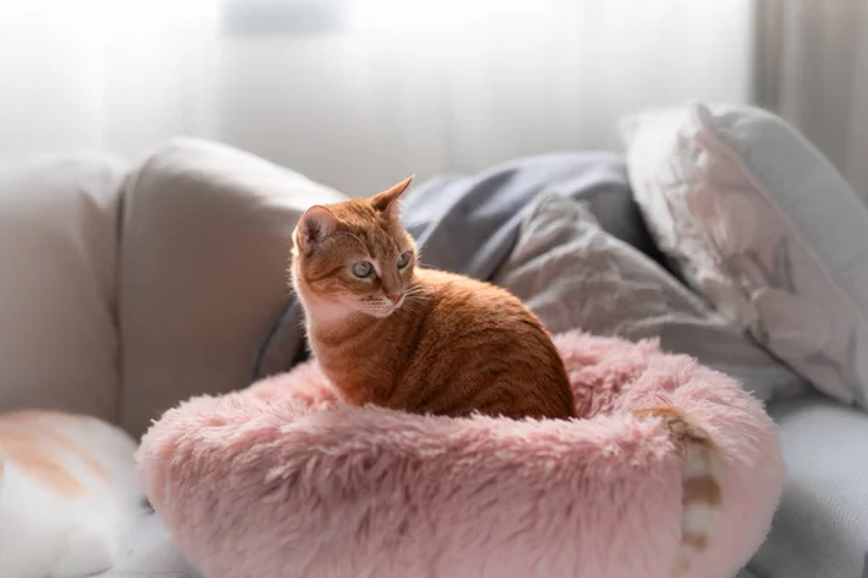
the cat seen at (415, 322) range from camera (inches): 50.6
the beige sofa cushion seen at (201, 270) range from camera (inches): 58.6
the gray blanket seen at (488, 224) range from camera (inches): 60.2
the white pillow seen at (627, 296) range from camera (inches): 56.7
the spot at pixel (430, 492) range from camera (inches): 43.7
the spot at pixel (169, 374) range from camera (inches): 58.7
